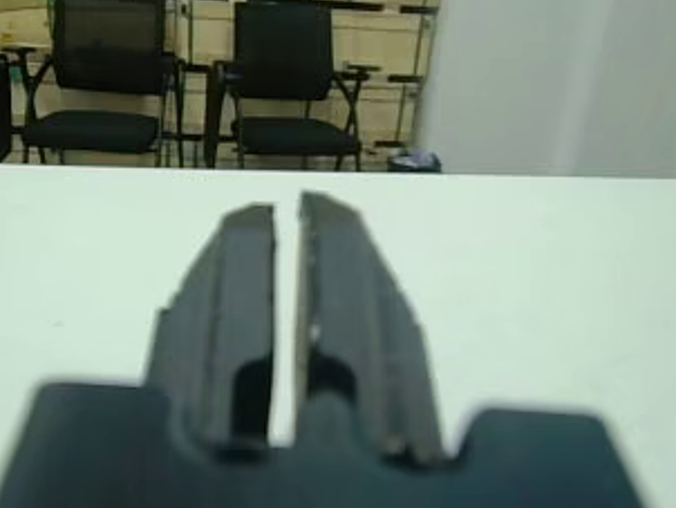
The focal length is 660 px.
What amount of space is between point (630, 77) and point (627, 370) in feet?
8.10

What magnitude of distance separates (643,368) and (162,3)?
7.309 feet

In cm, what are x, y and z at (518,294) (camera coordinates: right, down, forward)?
(11.4, 2.6, 43.1)

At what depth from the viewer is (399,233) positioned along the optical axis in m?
0.51

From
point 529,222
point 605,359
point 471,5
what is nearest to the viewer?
point 605,359

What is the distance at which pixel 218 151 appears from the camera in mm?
2408

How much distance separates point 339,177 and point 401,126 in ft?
6.92

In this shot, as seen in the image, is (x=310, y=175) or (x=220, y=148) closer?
(x=310, y=175)

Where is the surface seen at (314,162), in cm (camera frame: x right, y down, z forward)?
(-8.4, -32.3, 233.3)

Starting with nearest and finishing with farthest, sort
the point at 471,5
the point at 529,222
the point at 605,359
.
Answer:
1. the point at 605,359
2. the point at 529,222
3. the point at 471,5

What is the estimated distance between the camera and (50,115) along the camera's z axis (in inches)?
88.60

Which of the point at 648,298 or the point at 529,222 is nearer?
the point at 648,298

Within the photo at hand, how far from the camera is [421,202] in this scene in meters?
0.58

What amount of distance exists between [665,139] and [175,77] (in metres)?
1.85

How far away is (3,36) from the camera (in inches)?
93.00

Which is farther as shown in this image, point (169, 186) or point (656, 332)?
point (169, 186)

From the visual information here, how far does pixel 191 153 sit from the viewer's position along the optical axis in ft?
8.11

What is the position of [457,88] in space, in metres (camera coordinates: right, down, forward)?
(0.439, -0.613, 2.511)

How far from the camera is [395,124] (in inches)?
105.03

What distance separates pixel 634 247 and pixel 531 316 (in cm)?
16.9

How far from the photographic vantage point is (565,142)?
261.4cm

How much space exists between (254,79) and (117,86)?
1.546ft

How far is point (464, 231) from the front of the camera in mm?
524
